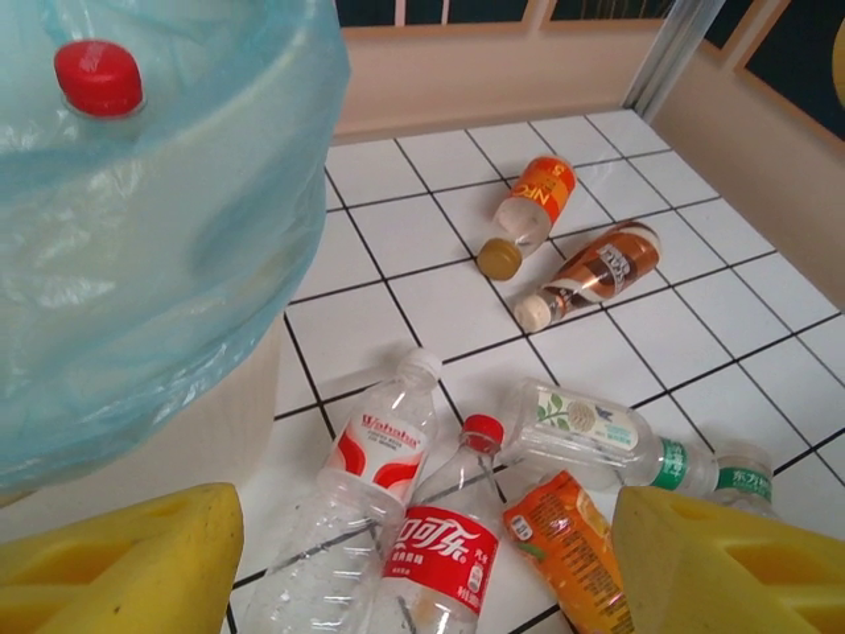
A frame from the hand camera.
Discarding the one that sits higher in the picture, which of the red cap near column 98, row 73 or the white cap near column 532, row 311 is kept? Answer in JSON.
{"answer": "the white cap"}
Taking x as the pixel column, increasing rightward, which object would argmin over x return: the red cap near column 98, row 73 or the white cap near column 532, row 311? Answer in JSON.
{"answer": "the red cap"}
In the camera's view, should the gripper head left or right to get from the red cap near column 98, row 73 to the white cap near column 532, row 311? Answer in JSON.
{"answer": "right"}
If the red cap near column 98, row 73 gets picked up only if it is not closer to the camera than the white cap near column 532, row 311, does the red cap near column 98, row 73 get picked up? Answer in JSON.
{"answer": "no"}
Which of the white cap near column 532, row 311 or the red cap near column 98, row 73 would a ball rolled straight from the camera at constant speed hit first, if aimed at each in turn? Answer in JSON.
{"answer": "the red cap"}
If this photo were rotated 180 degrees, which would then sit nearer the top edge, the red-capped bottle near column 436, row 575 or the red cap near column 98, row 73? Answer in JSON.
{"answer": "the red-capped bottle"}
